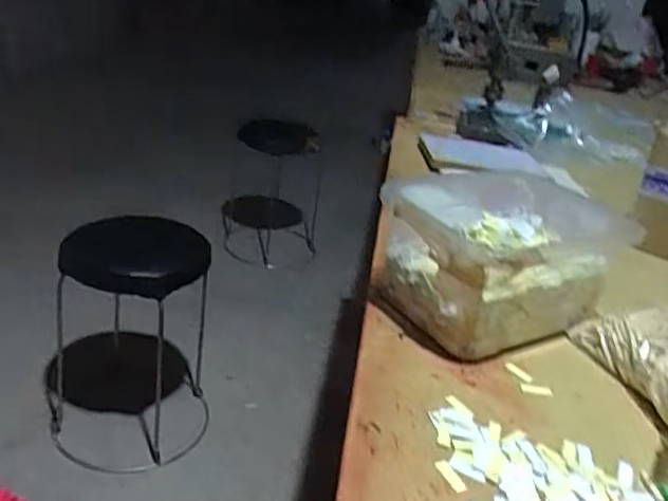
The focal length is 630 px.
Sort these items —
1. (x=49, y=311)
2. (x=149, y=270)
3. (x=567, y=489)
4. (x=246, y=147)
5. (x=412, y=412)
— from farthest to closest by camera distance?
(x=246, y=147)
(x=49, y=311)
(x=149, y=270)
(x=412, y=412)
(x=567, y=489)

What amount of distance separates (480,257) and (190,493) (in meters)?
0.963

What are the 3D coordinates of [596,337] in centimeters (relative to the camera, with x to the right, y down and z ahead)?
(26.4, 8.8, 63.0)

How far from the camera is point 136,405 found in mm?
1455

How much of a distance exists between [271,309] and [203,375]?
36.7cm

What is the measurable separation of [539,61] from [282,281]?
40.77 inches

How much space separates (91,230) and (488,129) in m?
0.868

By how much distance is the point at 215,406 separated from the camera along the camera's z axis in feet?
4.753

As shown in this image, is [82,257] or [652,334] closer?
[652,334]

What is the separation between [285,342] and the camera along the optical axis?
1713mm

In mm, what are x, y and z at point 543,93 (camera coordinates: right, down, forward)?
(449, -336, 1342)

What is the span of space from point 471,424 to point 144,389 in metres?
1.149

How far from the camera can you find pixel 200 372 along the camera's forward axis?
1.554m

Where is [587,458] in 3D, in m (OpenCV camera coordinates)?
(0.199, 0.163, 0.494)

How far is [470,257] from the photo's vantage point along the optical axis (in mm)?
539

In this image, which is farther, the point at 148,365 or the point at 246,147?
the point at 246,147

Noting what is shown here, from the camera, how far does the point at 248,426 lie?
1.412m

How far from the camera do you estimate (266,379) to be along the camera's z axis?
1.564 m

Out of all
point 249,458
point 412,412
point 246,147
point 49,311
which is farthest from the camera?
point 246,147

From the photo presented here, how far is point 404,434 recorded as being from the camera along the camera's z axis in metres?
0.487

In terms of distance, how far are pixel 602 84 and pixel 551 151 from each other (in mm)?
1018

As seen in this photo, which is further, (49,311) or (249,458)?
(49,311)

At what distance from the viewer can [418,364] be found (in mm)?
576
